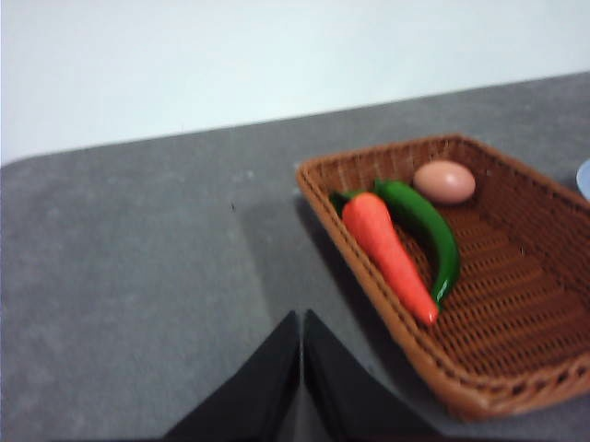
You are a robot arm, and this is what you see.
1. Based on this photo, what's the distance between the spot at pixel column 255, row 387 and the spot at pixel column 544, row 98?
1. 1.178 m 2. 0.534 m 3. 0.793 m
3.
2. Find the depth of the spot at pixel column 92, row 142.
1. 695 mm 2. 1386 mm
1.
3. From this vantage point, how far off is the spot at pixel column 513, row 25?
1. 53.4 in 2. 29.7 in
2.
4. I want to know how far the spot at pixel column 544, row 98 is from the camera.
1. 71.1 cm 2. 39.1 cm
1.
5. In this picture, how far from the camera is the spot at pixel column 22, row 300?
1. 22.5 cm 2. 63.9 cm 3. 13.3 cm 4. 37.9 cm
4.
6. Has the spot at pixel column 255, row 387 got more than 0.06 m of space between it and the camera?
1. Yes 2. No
1.
